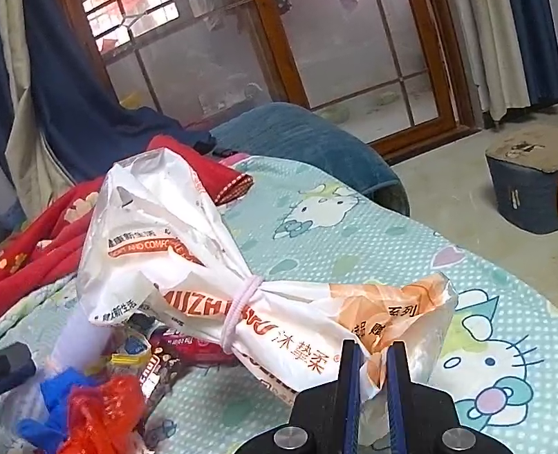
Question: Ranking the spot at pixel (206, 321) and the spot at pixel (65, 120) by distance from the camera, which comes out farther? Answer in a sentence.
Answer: The spot at pixel (65, 120) is further.

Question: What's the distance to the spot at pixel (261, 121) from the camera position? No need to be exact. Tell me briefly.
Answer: Estimated at 1.4 m.

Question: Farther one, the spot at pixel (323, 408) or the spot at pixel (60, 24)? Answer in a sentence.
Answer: The spot at pixel (60, 24) is deeper.

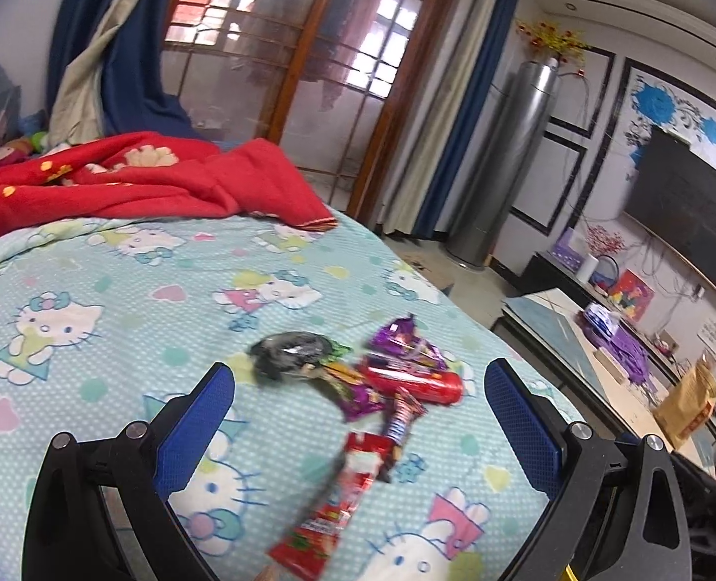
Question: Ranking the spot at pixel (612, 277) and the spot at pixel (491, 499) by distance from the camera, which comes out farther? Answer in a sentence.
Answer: The spot at pixel (612, 277) is further.

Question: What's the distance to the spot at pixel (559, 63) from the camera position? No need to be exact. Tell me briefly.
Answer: Estimated at 1.7 m.

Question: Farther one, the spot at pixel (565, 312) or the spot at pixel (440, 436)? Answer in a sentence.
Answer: The spot at pixel (565, 312) is deeper.

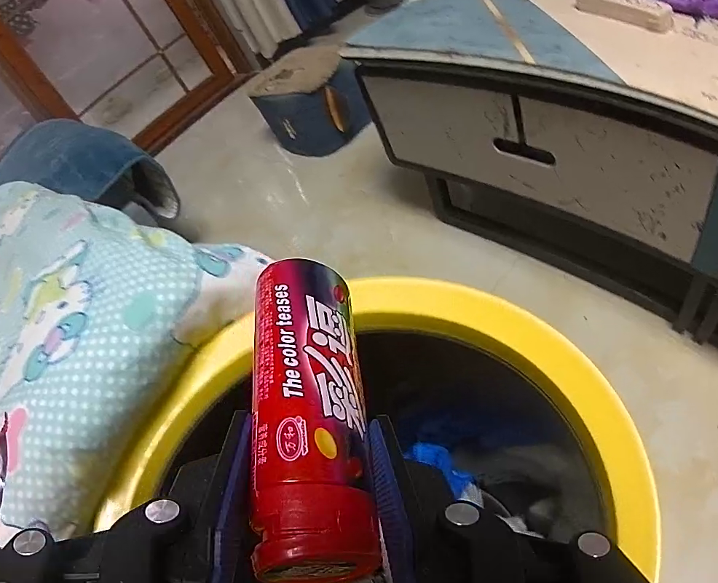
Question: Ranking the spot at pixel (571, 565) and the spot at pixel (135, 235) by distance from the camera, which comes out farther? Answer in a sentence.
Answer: The spot at pixel (135, 235) is further.

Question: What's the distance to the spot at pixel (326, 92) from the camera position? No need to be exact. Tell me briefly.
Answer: Estimated at 1.1 m.

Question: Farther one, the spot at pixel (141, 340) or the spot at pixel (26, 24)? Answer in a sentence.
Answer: The spot at pixel (26, 24) is deeper.

